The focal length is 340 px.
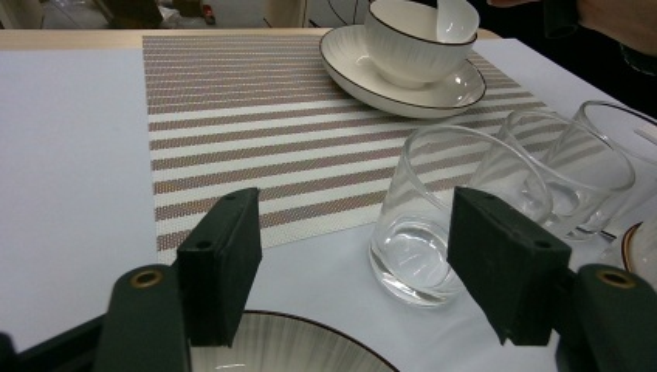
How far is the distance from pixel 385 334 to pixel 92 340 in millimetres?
156

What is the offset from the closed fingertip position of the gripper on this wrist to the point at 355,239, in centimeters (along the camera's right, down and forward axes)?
(0.9, 2.8, 11.4)

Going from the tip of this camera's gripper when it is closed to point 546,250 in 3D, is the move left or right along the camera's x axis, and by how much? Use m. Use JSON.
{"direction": "right", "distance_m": 0.036}

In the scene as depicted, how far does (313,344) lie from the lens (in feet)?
0.46

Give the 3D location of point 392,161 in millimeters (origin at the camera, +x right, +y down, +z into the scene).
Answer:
(56, -21, 290)

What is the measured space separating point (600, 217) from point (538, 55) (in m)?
0.41

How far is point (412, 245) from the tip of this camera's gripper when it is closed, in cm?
7.0

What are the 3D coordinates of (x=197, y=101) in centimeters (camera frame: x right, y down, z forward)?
(-11.7, -7.6, 30.0)

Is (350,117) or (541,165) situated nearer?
(541,165)

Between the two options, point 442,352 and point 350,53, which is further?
point 350,53

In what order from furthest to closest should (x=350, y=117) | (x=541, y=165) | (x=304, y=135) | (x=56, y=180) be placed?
(x=350, y=117) → (x=304, y=135) → (x=56, y=180) → (x=541, y=165)

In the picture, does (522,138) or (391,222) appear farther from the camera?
(522,138)

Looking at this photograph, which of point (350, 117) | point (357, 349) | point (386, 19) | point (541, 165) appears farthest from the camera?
point (386, 19)

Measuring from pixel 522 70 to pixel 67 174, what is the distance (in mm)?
559

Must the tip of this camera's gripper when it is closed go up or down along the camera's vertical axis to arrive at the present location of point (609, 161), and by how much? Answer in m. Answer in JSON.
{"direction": "up", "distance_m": 0.023}

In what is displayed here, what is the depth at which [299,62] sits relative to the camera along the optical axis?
385 millimetres

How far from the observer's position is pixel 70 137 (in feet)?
0.80

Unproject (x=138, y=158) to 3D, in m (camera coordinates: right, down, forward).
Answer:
(-0.136, -0.020, 0.241)

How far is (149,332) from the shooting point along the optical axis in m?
0.05

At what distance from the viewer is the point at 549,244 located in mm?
72

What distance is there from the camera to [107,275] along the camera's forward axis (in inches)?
7.12

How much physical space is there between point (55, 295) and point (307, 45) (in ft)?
1.17

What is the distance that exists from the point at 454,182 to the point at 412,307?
8.0cm

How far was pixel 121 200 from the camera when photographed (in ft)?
0.70

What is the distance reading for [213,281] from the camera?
0.07 metres

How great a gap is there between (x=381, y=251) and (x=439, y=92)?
248mm

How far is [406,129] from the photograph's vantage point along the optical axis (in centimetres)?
32.9
